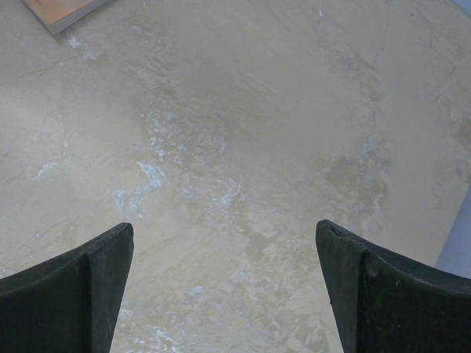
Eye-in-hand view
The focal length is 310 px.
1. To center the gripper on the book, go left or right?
From what I can see, left.
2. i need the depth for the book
29.2 centimetres, roughly.
